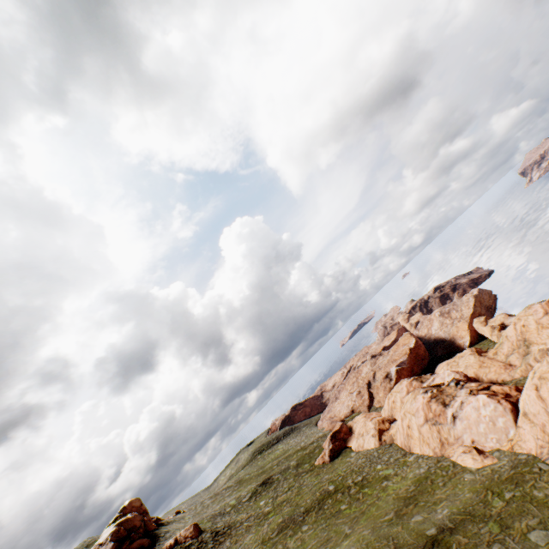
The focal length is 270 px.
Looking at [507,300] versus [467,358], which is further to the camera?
[507,300]

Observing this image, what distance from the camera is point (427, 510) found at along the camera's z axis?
22.7 metres

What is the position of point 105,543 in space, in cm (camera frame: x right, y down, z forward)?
(-2535, 4044, 4128)

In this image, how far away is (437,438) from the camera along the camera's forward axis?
33000 millimetres

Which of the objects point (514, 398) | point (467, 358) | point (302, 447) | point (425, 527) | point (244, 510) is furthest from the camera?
point (302, 447)

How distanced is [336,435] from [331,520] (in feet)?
90.7

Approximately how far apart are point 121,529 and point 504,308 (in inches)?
3943

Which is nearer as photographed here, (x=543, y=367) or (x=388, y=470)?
(x=543, y=367)

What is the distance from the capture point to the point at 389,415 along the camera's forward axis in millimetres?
51344

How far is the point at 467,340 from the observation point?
72.3m

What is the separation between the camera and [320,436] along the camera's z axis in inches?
2672

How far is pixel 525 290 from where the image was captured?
76500 mm

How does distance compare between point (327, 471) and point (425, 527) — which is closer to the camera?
point (425, 527)

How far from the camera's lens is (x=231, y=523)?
41688mm

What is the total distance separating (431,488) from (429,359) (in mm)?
61574

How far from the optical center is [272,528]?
34.9m

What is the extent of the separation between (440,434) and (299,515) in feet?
66.7

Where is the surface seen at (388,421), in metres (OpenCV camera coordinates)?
(19.67, 25.46, 47.50)

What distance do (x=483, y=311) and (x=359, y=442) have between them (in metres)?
55.4

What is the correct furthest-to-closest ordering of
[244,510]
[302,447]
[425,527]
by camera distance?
[302,447]
[244,510]
[425,527]

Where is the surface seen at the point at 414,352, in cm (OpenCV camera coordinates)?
(3829, 2119, 7494)

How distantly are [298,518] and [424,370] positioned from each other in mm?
55319

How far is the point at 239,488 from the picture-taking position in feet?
191
